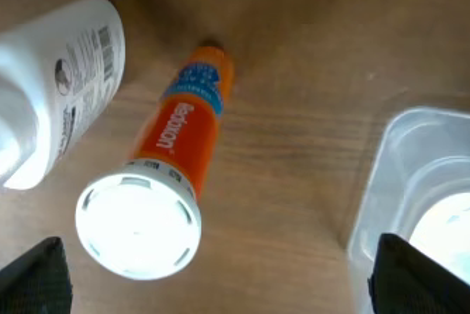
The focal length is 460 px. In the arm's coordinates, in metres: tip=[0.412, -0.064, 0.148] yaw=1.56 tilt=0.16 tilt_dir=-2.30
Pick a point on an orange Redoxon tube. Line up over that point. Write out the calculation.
Orange Redoxon tube: pixel (137, 207)
Spot straight below the gripper: (259, 59)
Gap right in the picture ≈ -0.025 m
Gap up in the picture ≈ -0.004 m
Picture right, in the arm's axes = (cos(yaw), sin(yaw)) = (cos(1.56), sin(1.56)) = (0.011, 1.000)
Picture up, in the arm's axes = (-sin(yaw), cos(yaw)) = (-1.000, 0.011)
Move = gap right * picture right + gap up * picture up = -0.025 * (0.011, 1.000) + (-0.004) * (-1.000, 0.011) = (0.004, -0.025) m
Goal = tip + move = (0.412, -0.064) + (0.004, -0.025) = (0.416, -0.089) m
Length of the move = sqrt(0.004^2 + (-0.025)^2) = 0.025 m
Lined up already (within 0.02 m)? 0.025 >= 0.02, so no
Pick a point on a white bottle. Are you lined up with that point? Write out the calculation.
White bottle: pixel (47, 68)
Spot straight below the gripper: (259, 59)
Gap right in the picture ≈ -0.071 m
Gap up in the picture ≈ 0.017 m
Picture right, in the arm's axes = (cos(yaw), sin(yaw)) = (cos(1.56), sin(1.56)) = (0.011, 1.000)
Picture up, in the arm's axes = (-sin(yaw), cos(yaw)) = (-1.000, 0.011)
Move = gap right * picture right + gap up * picture up = -0.071 * (0.011, 1.000) + 0.017 * (-1.000, 0.011) = (-0.018, -0.071) m
Goal = tip + move = (0.412, -0.064) + (-0.018, -0.071) = (0.394, -0.135) m
Length of the move = sqrt((-0.018)^2 + (-0.071)^2) = 0.073 m
Lined up (within 0.02 m)? 0.073 >= 0.02, so no
